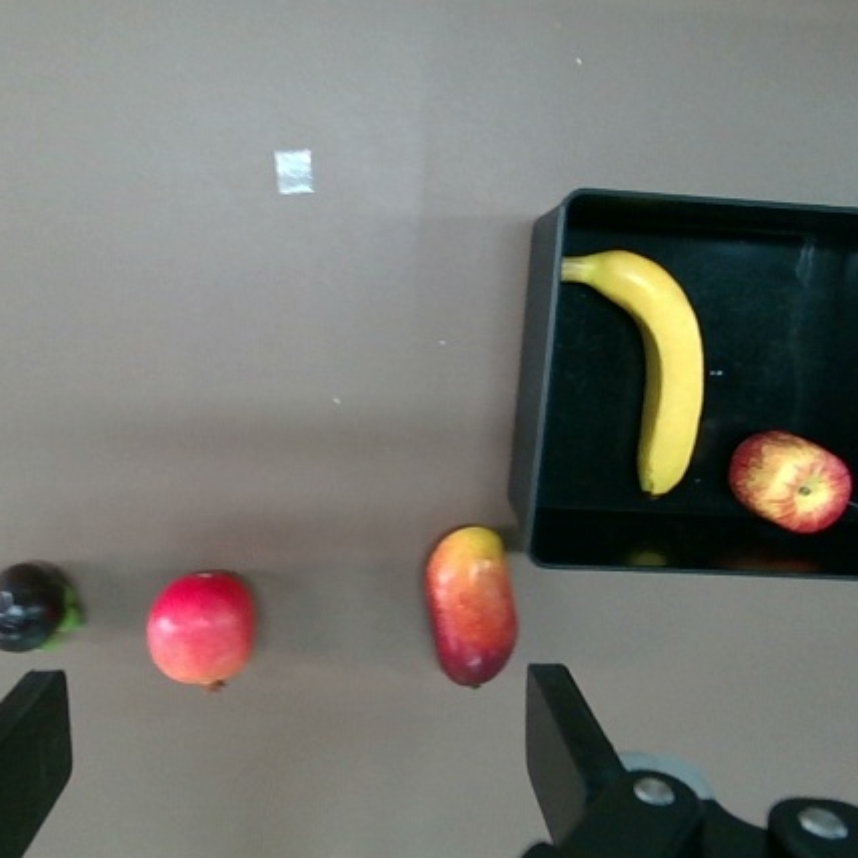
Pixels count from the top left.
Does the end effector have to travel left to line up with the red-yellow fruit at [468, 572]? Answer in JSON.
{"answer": false}
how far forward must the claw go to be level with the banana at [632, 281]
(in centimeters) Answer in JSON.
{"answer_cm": 38.2}
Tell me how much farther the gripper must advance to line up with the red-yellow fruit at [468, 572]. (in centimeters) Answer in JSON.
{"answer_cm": 38.6}
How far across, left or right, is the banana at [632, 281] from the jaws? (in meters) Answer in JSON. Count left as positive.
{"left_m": -0.204}
